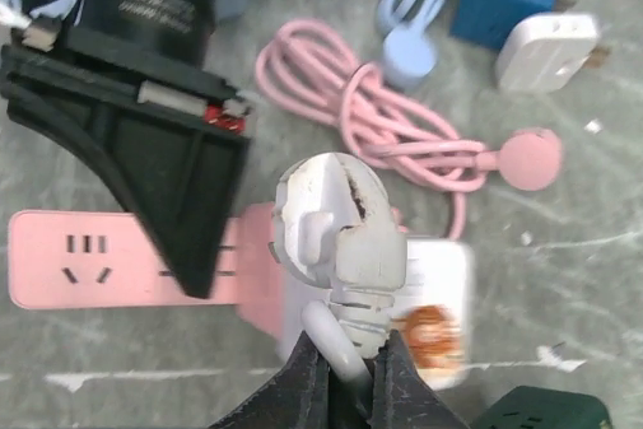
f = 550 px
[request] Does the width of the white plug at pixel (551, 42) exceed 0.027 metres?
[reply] yes
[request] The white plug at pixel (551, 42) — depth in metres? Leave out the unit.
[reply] 0.350
